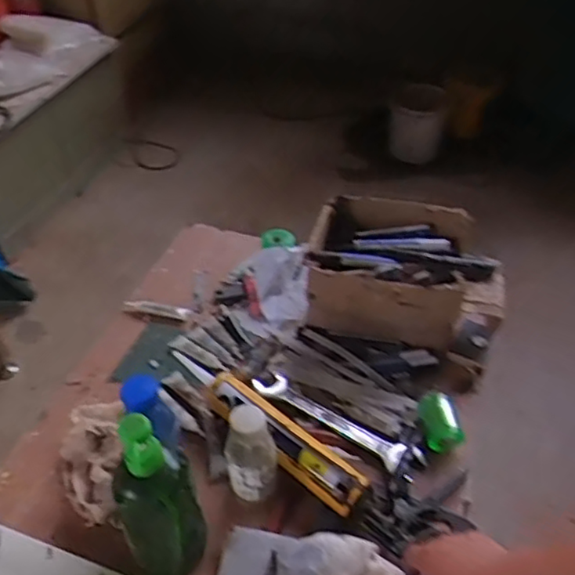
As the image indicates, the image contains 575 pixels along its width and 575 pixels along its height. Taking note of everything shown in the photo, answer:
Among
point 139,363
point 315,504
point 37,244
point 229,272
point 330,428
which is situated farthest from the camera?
point 37,244

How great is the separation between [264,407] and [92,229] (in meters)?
1.906

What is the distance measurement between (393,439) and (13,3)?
2.471m

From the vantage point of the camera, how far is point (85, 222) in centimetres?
247.2

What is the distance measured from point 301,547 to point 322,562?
0.030 m

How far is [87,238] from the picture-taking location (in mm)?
2490

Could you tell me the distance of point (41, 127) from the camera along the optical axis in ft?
7.264

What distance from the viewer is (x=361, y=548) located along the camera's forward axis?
70.0 cm

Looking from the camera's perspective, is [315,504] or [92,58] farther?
[92,58]

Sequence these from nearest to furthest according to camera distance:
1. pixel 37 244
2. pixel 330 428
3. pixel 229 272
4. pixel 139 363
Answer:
pixel 330 428, pixel 139 363, pixel 229 272, pixel 37 244

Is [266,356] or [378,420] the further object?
[266,356]

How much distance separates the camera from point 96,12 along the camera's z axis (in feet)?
8.501

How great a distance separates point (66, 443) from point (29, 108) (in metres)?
1.676

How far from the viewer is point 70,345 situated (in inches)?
78.32

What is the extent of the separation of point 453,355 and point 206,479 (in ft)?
1.384

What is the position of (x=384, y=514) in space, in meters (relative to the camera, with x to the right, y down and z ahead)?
(0.116, 0.272, 0.726)

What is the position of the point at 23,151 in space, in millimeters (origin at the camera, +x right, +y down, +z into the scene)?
(-945, -486, 2166)

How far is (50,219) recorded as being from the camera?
91.65 inches

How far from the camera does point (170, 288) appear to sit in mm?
1055

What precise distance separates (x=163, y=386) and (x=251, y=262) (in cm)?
28.3

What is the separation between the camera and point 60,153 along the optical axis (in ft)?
7.586

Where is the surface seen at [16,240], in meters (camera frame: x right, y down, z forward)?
(-1.003, -0.173, 2.247)
